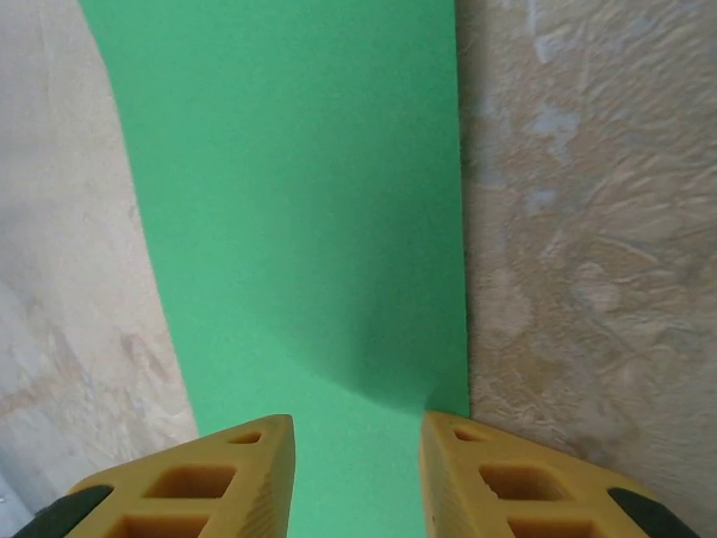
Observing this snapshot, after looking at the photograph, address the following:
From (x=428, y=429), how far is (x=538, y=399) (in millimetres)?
23

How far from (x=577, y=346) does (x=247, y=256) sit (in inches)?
2.87

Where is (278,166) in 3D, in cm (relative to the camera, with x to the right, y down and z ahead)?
(-1.6, -2.1, 9.4)

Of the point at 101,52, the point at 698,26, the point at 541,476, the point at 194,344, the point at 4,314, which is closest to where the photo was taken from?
the point at 698,26

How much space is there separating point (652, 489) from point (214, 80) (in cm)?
10.6

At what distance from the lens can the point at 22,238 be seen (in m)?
0.210

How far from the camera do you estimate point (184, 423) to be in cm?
16.6

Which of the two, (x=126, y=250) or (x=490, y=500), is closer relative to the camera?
(x=490, y=500)

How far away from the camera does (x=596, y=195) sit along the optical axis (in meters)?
0.061

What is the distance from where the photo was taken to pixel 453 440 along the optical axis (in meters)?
0.078

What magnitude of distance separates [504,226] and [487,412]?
1.35 inches

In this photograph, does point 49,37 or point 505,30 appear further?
point 49,37

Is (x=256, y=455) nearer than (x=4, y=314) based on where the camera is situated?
Yes

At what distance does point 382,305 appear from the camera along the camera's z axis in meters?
0.089

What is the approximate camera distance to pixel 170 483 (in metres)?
0.071

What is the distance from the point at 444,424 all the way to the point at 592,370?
2.8cm

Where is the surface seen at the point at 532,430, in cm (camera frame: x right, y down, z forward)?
(2.9, 2.7, 7.8)

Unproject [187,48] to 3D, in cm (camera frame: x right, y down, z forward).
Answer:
(-3.6, -4.7, 9.8)

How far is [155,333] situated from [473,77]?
0.133m

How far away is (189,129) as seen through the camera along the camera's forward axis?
107mm

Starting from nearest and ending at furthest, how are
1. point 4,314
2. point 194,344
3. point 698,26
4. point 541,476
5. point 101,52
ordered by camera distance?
point 698,26
point 541,476
point 101,52
point 194,344
point 4,314

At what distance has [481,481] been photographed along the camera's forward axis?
0.216 feet

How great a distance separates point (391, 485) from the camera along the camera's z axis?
0.107m
